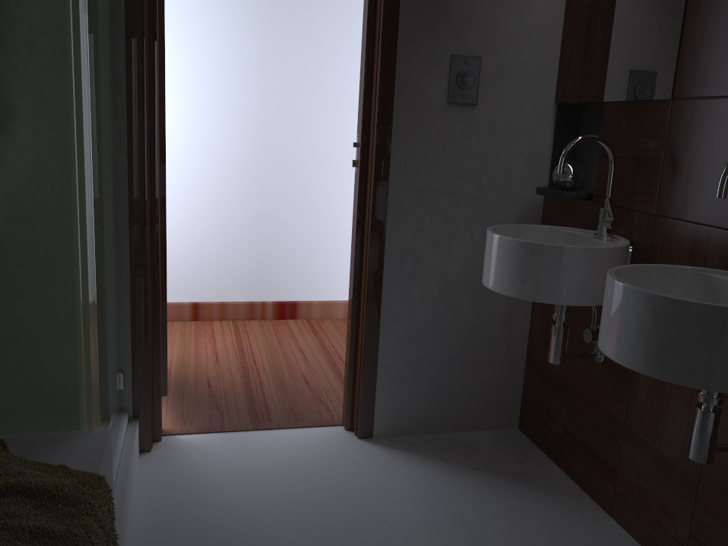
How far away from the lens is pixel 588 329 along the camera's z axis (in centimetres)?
212

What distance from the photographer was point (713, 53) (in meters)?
1.69

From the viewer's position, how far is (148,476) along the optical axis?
86.0 inches

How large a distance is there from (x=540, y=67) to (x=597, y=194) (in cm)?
54

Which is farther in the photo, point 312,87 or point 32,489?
point 312,87

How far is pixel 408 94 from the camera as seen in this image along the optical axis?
229 cm

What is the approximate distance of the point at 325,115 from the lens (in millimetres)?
3801

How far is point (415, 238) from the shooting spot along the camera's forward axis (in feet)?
7.91

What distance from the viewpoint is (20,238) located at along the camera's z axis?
1397mm

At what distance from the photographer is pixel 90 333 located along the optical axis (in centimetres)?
148

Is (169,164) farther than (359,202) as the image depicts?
Yes

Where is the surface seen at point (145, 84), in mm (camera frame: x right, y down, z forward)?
(-683, -586, 2077)

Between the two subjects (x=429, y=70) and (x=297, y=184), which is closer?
(x=429, y=70)

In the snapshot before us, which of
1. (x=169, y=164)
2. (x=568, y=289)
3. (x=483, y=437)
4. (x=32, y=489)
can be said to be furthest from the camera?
(x=169, y=164)

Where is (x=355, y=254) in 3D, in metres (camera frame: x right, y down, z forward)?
(-0.03, -0.07, 2.45)

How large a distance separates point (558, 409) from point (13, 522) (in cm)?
184

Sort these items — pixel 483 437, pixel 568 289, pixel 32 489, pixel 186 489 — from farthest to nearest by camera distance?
pixel 483 437, pixel 186 489, pixel 568 289, pixel 32 489

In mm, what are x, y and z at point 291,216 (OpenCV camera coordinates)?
(-423, -327, 3883)

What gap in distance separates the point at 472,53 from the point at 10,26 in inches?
58.7

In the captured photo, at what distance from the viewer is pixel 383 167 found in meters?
2.32

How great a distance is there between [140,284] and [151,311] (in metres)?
0.12

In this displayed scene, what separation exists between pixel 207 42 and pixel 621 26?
228 cm

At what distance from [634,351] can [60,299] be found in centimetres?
121
